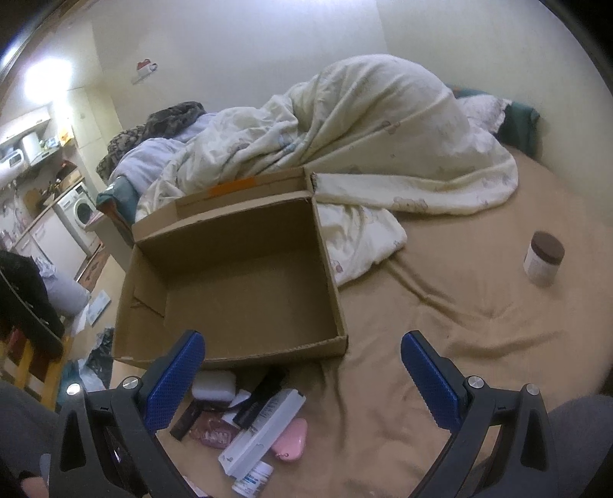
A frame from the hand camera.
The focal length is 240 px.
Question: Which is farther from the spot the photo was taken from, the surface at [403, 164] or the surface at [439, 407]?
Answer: surface at [403, 164]

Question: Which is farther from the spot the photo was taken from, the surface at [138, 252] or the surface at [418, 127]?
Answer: surface at [418, 127]

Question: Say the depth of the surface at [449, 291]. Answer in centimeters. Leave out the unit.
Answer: 28.1

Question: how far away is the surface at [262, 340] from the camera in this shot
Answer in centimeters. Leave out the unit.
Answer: 29.8

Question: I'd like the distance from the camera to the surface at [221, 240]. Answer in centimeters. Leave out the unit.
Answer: 32.5

